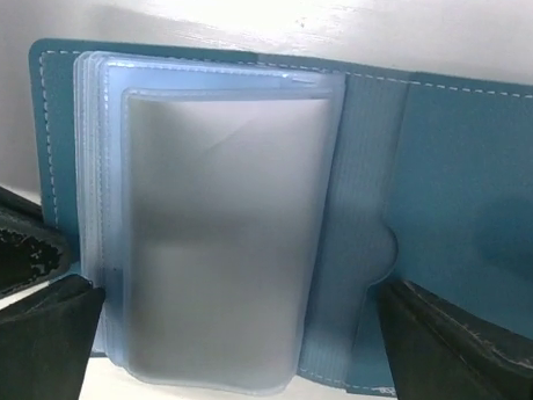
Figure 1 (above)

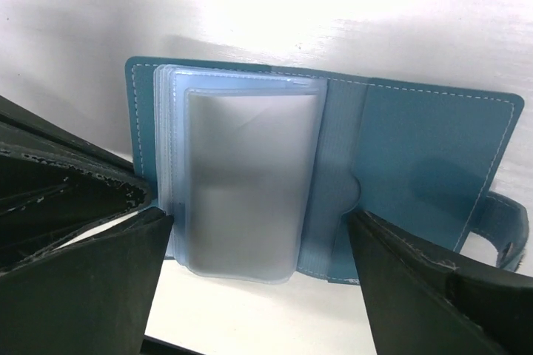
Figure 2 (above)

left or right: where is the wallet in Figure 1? right
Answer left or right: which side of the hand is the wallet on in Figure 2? right
